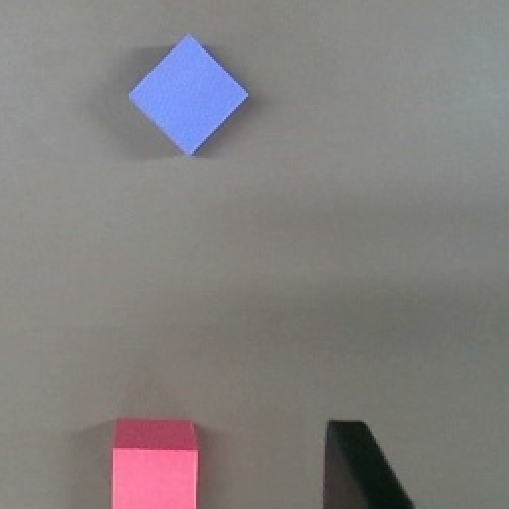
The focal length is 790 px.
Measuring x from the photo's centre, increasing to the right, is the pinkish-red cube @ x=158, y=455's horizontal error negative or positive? negative
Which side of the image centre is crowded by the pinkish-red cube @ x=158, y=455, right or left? left
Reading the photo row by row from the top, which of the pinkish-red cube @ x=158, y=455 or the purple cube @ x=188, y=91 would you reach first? the purple cube
